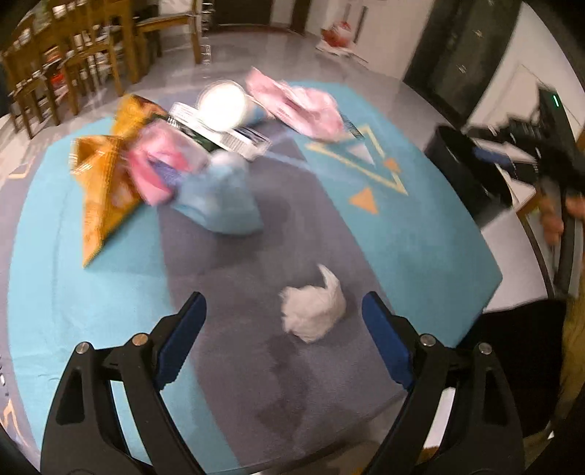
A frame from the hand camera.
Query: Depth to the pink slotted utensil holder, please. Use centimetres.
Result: I can't tell, because I don't see any pink slotted utensil holder.
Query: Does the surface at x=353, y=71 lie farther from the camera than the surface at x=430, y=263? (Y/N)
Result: Y.
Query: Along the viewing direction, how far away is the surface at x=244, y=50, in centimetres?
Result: Measured from the camera, the surface at x=244, y=50 is 146.6 cm away.
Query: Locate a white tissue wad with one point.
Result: x=314, y=311
